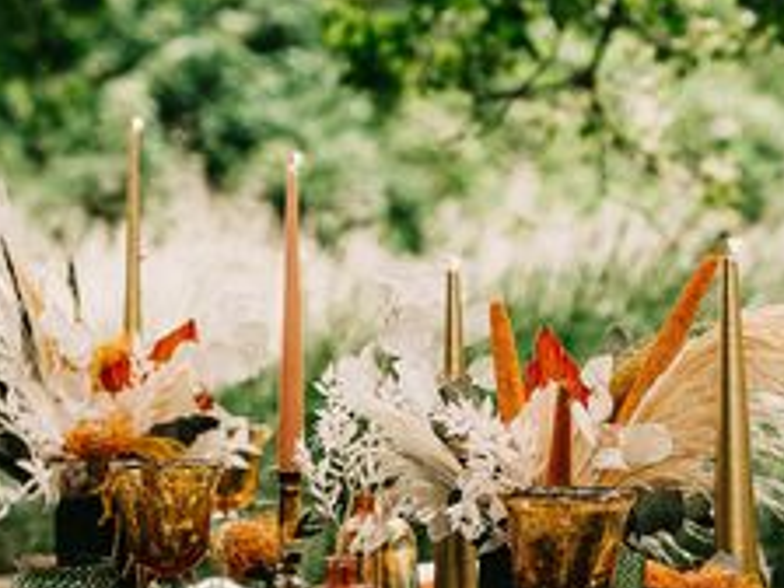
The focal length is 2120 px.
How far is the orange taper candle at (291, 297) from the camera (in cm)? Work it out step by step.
Edge pixels: (298, 157), (289, 484)
Physical size ~ 30.1 cm
Size in the image = sqrt((298 - 289)**2 + (484 - 157)**2) = 327 px
Distance from the camera = focal length * physical size / size in the image = 2120 * 30.1 / 327 = 195.1 cm
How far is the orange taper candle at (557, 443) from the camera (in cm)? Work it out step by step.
Edge pixels: (560, 383), (558, 489)
Physical size ~ 7.6 cm
Size in the image = sqrt((560 - 558)**2 + (489 - 383)**2) = 106 px
Distance from the camera = focal length * physical size / size in the image = 2120 * 7.6 / 106 = 152.0 cm
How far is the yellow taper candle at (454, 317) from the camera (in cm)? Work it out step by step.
Edge pixels: (454, 262), (454, 385)
Physical size ~ 10.6 cm
Size in the image = 385 - 262 = 123 px
Distance from the camera = focal length * physical size / size in the image = 2120 * 10.6 / 123 = 182.7 cm
